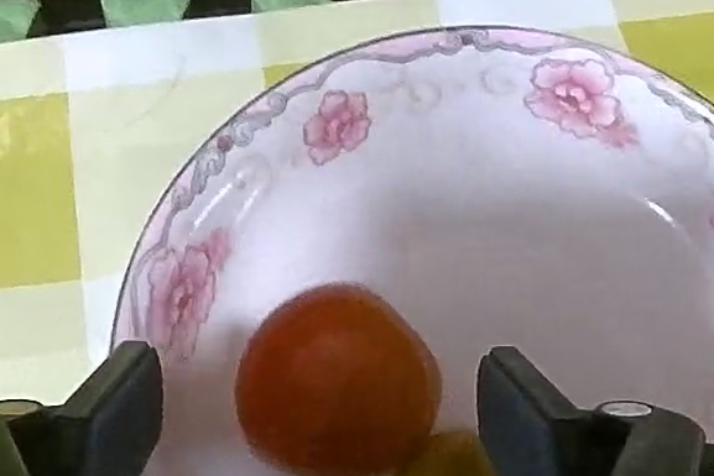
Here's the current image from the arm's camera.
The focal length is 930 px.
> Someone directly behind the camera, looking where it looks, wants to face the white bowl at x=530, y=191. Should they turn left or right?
right
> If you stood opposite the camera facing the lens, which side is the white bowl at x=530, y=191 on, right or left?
left
